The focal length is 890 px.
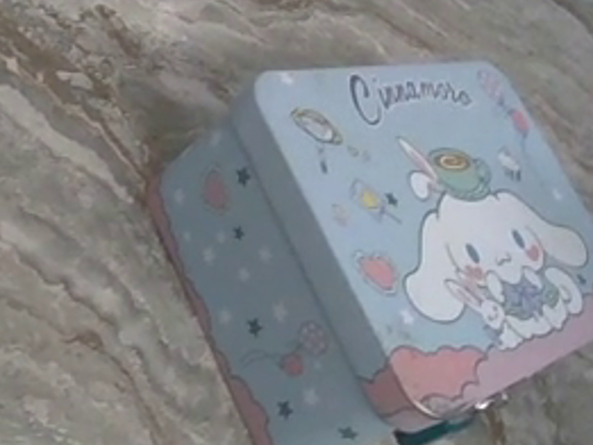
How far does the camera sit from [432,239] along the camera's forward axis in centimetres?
32.9

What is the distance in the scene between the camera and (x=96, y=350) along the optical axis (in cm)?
30.3

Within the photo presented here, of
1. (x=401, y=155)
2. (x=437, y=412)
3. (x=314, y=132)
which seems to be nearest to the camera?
(x=437, y=412)

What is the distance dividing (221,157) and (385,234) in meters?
0.063

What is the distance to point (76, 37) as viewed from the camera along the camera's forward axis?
36.9 cm

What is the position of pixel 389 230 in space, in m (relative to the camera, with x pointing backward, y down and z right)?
(-0.315, 0.002, 0.031)

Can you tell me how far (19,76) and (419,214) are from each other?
0.528ft

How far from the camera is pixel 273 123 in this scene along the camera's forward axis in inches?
11.88

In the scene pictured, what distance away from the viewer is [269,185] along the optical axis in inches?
11.97

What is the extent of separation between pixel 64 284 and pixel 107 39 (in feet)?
0.417

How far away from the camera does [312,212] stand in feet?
0.963

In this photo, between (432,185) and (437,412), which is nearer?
(437,412)

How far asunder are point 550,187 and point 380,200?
11.9cm

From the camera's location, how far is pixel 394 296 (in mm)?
299

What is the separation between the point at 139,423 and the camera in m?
0.301

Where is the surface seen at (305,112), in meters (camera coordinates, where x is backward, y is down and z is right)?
(-0.315, -0.039, 0.002)

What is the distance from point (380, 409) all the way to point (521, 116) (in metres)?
0.187

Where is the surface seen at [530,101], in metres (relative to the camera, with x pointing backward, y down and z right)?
(-0.628, -0.082, 0.154)

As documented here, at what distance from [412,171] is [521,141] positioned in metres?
0.089

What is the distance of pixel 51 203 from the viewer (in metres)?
0.319

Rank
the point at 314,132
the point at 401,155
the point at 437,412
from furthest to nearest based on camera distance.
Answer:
1. the point at 401,155
2. the point at 314,132
3. the point at 437,412
